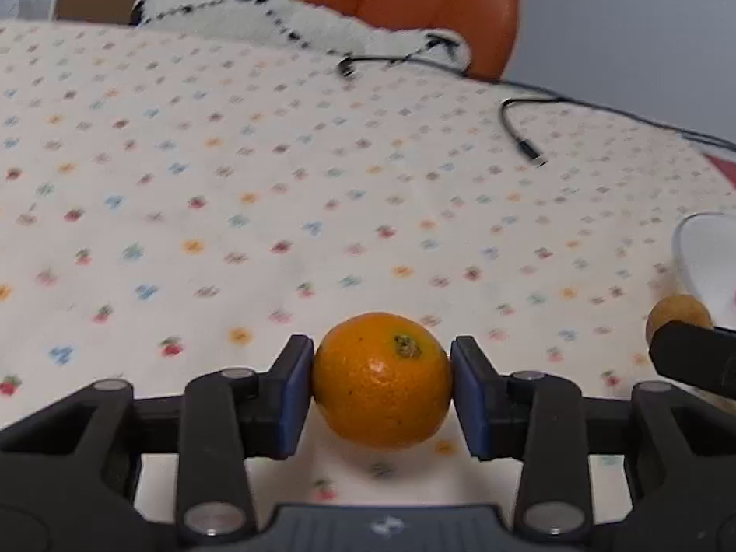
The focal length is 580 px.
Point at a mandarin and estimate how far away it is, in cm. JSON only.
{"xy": [380, 379], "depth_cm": 13.0}
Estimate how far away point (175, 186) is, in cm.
25.3
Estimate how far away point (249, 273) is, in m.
0.220
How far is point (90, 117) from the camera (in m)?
0.278
